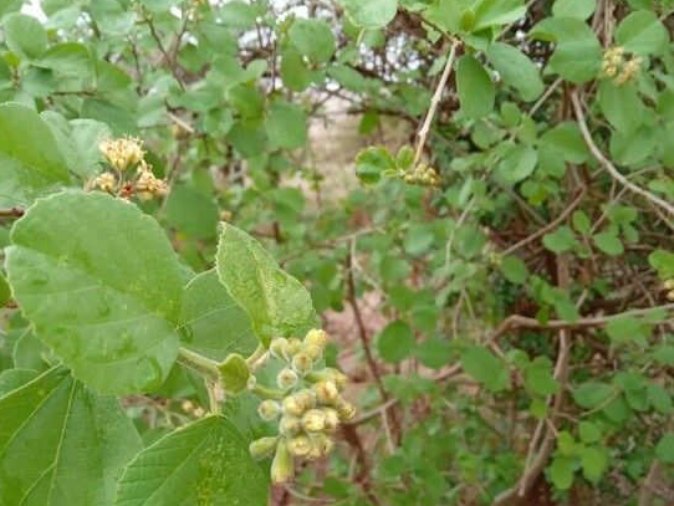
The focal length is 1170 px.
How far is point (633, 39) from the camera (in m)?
0.696
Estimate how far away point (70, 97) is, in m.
0.816
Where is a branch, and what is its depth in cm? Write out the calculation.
Position in the image: (434, 103)
Edge pixels: (413, 164), (454, 44)
Size in the image = √((454 - 413)² + (164 - 44)²) = 127 px
True size ≈ 6.5 cm
Distance from the camera = focal length × true size / size in the image = 1170 × 6.5 / 127 = 59.9 cm
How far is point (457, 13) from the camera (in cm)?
58.8
